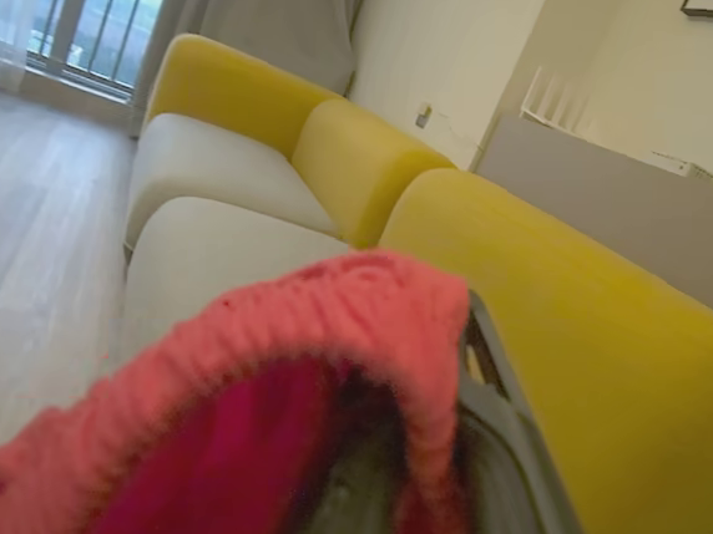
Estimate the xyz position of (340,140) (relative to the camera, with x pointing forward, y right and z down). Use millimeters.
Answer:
(2226, -54, -458)

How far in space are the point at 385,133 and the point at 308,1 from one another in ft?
5.593

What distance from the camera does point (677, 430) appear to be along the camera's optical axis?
817mm

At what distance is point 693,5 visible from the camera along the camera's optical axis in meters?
1.650

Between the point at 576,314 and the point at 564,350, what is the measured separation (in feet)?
0.212

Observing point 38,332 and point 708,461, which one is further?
point 38,332

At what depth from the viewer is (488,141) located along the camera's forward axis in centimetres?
197.6

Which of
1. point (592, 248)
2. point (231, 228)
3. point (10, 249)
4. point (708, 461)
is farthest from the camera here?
point (10, 249)

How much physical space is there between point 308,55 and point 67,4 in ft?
4.228

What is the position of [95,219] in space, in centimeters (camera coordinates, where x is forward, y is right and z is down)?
(216.6, -86.2, -16.2)

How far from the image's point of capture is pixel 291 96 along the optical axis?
2725mm

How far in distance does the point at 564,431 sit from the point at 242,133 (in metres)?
2.142

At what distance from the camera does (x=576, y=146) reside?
5.145 ft

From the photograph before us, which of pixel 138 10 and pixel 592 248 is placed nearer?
pixel 592 248

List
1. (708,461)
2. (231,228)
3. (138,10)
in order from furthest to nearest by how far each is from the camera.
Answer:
(138,10) → (231,228) → (708,461)

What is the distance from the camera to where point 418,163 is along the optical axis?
71.50 inches

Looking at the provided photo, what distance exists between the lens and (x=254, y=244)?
140.4 cm

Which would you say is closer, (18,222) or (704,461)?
(704,461)

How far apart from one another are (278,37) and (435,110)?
137.4cm

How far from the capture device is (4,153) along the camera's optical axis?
7.945 feet

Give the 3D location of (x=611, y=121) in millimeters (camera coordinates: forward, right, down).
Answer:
(1846, 800, -455)

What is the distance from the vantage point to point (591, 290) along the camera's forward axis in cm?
103.6

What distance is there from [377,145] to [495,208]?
25.76 inches
